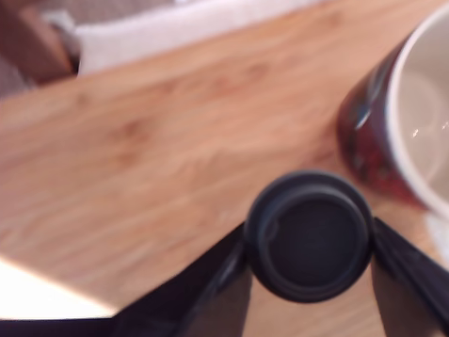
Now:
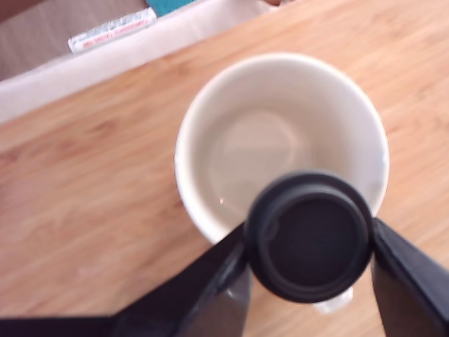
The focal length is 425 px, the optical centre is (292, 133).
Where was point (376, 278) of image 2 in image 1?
on the gripper
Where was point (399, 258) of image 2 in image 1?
on the gripper
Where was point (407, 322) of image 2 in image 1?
on the gripper
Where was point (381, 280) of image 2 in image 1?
on the gripper
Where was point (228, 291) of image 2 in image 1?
on the gripper
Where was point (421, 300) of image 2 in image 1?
on the gripper
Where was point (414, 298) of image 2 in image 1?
on the gripper
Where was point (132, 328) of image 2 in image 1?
on the gripper
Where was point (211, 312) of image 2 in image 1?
on the gripper
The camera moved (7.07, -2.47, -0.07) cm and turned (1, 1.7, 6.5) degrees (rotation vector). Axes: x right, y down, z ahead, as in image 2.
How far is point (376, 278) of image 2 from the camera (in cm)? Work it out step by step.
In image 1: it moves with the camera, so can't triangulate
Depth ≈ 11.6 cm
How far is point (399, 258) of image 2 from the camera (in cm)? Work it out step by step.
In image 1: it moves with the camera, so can't triangulate
Depth ≈ 10.2 cm
